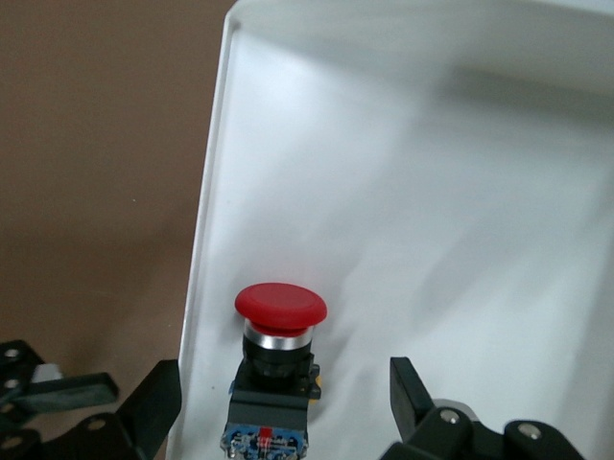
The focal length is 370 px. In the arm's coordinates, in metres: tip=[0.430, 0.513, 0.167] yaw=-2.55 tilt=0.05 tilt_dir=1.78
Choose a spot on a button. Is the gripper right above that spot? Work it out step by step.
Button: pixel (278, 356)
Spot straight below the gripper: (288, 338)
Gap right in the image ~ -0.005 m
Gap up in the image ~ -0.010 m
Image right, in the arm's axes = (cos(yaw), sin(yaw)) = (cos(-2.55), sin(-2.55)) = (-0.830, -0.558)
Image up, in the arm's axes = (-sin(yaw), cos(yaw)) = (0.558, -0.830)
Move = gap right * image right + gap up * image up = -0.005 * (-0.830, -0.558) + (-0.010) * (0.558, -0.830) = (-0.001, 0.011) m
New position = tip + move = (0.430, 0.513) + (-0.001, 0.011) = (0.429, 0.524) m
Distance to move = sqrt((-0.001)**2 + 0.011**2) = 0.011 m
Lined up (within 0.02 m)? 0.011 < 0.02, so yes
